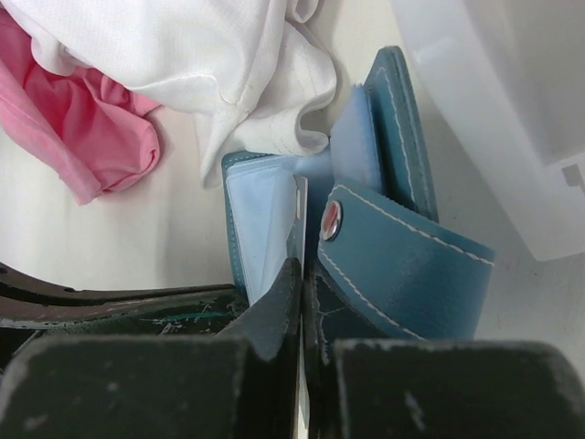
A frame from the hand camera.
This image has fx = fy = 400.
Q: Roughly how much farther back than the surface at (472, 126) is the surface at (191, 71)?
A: Approximately 4.1 inches.
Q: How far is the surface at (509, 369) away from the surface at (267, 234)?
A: Approximately 5.7 inches.
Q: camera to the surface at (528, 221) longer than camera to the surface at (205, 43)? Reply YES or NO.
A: NO.
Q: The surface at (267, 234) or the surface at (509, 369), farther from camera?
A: The surface at (267, 234).
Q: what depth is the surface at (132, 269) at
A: Approximately 10.6 inches.
